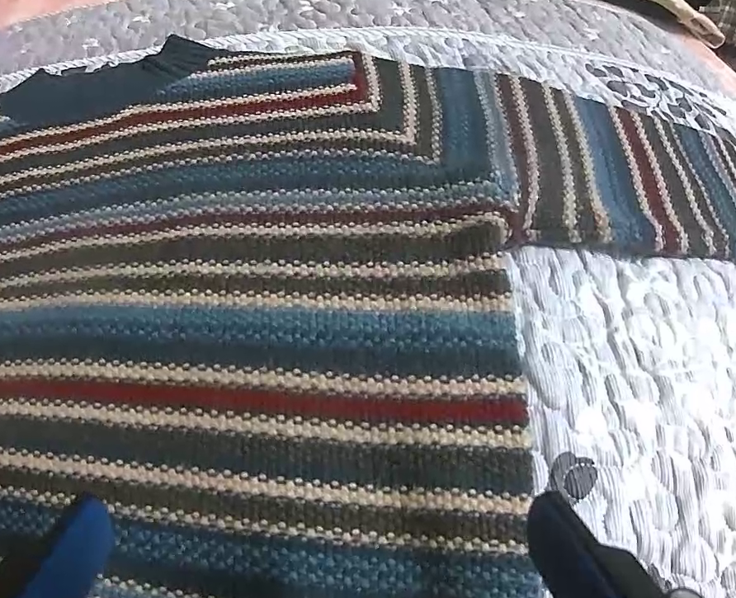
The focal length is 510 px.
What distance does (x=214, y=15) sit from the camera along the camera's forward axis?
425mm

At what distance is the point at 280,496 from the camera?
7.43 inches

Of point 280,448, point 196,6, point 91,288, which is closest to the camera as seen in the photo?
point 280,448

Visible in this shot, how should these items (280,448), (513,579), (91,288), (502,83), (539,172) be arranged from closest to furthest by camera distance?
(513,579)
(280,448)
(91,288)
(539,172)
(502,83)

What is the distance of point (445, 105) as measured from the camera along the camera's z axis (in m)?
0.33

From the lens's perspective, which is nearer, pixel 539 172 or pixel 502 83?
pixel 539 172

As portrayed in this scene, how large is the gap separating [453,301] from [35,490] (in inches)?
8.35

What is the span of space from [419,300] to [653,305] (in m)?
0.15

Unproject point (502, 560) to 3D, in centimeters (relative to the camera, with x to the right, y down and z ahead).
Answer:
(5.4, 9.8, 17.1)

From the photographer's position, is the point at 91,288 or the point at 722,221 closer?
the point at 91,288

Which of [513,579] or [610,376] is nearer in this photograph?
[513,579]

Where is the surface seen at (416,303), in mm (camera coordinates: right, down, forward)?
(22, 2, 236)

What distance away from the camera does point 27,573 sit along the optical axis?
6.3 centimetres

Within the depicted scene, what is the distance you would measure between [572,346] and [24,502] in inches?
10.84

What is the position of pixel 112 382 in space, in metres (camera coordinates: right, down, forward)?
(-0.117, 0.036, 0.209)

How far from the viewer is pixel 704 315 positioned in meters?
0.27

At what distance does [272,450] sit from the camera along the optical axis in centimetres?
19.9

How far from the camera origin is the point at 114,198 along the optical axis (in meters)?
0.28

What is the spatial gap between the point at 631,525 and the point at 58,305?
304mm

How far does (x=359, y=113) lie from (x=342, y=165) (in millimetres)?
50

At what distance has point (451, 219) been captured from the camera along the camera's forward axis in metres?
0.26

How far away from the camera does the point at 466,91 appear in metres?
0.34

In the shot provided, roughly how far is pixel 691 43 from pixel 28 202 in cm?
79.3
